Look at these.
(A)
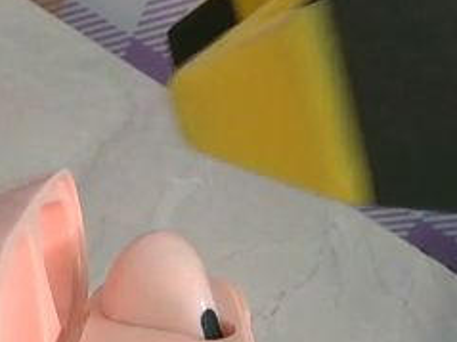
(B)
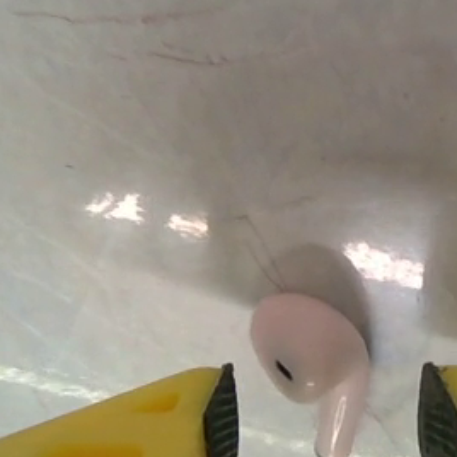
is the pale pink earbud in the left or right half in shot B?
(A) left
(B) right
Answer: (B) right
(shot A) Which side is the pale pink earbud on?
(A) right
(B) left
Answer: (B) left
